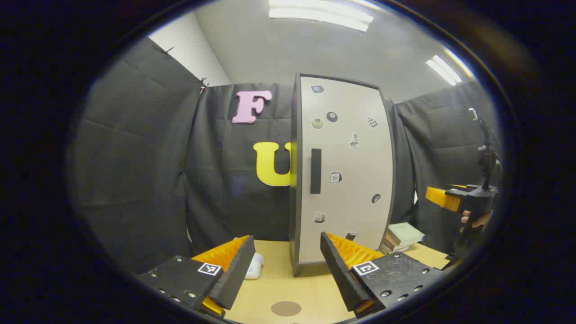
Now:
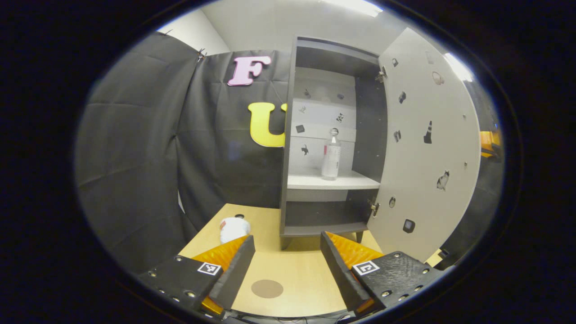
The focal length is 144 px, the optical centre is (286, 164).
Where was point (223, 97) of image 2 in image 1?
[228, 136]
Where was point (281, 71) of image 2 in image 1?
[282, 107]
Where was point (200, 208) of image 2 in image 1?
[209, 243]
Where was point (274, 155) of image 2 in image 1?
[281, 193]
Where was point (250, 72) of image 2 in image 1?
[253, 108]
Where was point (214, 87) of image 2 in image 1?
[219, 123]
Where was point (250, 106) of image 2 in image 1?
[255, 146]
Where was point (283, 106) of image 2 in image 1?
[287, 145]
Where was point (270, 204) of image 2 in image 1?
[279, 238]
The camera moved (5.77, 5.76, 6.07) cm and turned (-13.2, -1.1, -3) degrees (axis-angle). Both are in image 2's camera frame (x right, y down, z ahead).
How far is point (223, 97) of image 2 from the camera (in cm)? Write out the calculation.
Same point in image 1: (228, 136)
Lens distortion: too large to triangulate
Estimated depth ≈ 84.8 cm
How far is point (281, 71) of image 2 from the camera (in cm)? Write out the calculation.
Same point in image 1: (282, 107)
Lens distortion: too large to triangulate
Estimated depth ≈ 87.0 cm
